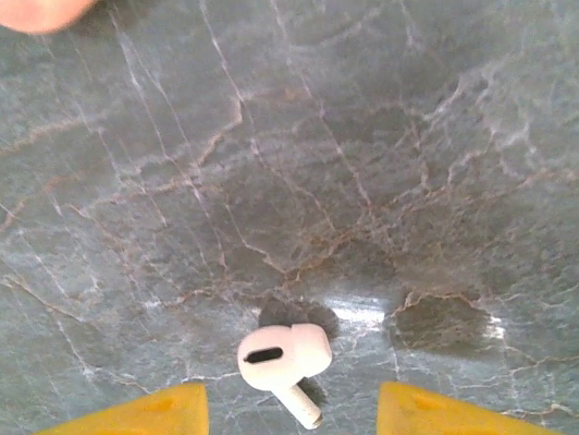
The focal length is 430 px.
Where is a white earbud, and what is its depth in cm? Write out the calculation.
Position in the image: (278, 354)
Endpoints: (239, 364), (312, 376)
Size in pixels = sqrt((312 - 239)**2 + (376 - 364)**2) = 74 px
True size ~ 1.8 cm
Depth = focal length * true size / size in pixels = 430 * 1.8 / 74 = 10.5 cm
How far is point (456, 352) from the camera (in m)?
0.102
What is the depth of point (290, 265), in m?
0.104
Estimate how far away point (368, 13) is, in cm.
8.1
